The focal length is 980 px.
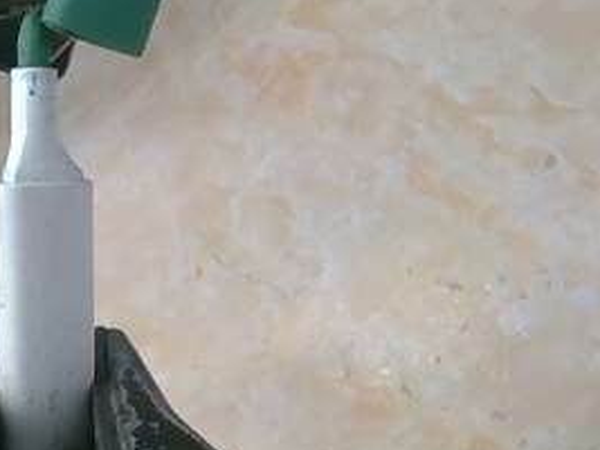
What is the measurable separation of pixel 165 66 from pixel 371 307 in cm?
21.4

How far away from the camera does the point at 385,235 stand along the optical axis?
0.47 m

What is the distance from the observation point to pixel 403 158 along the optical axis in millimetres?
481

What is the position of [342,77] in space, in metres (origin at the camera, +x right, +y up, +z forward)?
(0.020, 0.076, 0.520)

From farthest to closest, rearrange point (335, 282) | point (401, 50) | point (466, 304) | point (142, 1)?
point (401, 50) → point (335, 282) → point (466, 304) → point (142, 1)

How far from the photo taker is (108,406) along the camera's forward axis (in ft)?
0.35

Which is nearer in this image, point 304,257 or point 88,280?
point 88,280

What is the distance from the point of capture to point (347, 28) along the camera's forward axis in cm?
53.4

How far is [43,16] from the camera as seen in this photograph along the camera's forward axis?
10.9 cm

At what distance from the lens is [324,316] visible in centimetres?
45.7

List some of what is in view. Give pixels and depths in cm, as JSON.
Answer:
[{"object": "grey-barrelled pen", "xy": [43, 259], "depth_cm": 11.0}]

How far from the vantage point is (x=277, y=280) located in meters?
0.48

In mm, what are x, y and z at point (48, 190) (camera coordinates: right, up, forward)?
(-29, 4, 110)

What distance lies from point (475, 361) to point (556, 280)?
4.6 cm

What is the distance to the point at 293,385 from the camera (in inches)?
17.55

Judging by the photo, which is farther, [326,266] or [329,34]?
[329,34]

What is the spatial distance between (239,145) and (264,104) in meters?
0.03

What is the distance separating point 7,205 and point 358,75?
417 millimetres
